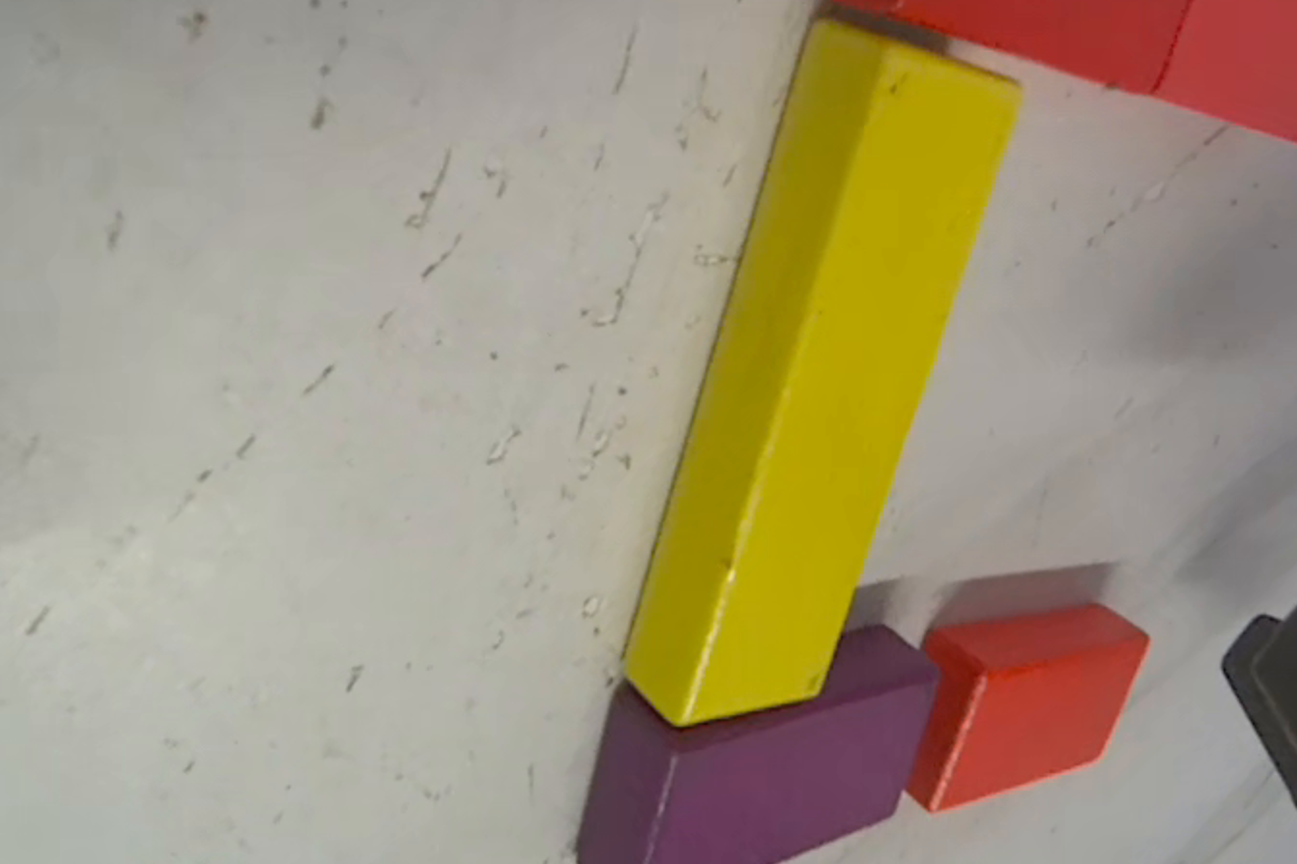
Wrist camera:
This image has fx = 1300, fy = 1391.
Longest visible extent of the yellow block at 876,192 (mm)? 88
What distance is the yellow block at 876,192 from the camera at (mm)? 160
